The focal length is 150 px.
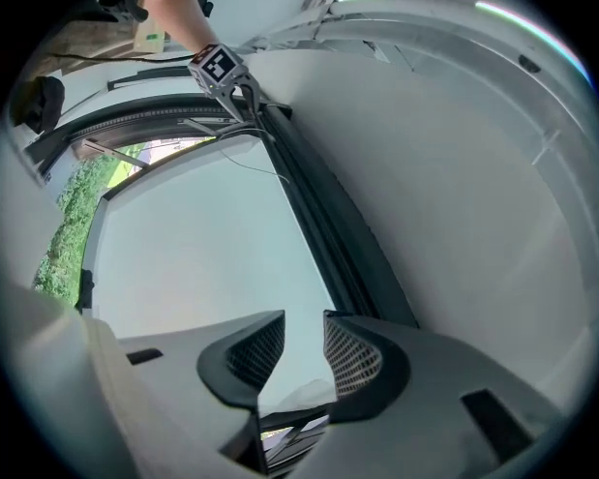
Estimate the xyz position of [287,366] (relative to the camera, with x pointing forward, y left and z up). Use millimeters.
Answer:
(227, 24, -242)

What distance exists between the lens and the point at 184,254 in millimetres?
302

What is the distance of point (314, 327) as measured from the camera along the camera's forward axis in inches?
10.42

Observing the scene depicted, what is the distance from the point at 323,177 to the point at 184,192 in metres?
0.421

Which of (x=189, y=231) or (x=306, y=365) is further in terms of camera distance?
(x=189, y=231)

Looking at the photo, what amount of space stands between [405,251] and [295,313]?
248 millimetres

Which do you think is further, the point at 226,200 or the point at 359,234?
the point at 226,200

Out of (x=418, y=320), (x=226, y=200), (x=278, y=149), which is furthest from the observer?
(x=226, y=200)

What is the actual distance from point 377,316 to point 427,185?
22.7cm

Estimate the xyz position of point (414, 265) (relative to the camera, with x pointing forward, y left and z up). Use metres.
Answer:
(0.228, -0.215, -0.049)

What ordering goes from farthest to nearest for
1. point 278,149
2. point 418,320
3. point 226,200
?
point 226,200, point 278,149, point 418,320

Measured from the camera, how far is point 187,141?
414mm

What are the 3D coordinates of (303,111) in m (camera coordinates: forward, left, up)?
(0.423, -0.011, 0.456)

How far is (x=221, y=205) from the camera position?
36.5 centimetres

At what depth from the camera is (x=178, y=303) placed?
0.255m

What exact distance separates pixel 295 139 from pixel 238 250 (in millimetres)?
300

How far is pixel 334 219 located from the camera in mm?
236

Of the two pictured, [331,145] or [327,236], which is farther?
[331,145]

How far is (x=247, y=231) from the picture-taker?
340mm

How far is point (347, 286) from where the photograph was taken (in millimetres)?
201

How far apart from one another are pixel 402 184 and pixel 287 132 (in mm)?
305

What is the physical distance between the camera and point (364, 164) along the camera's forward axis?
28.6cm

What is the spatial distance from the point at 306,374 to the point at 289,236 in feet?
0.967
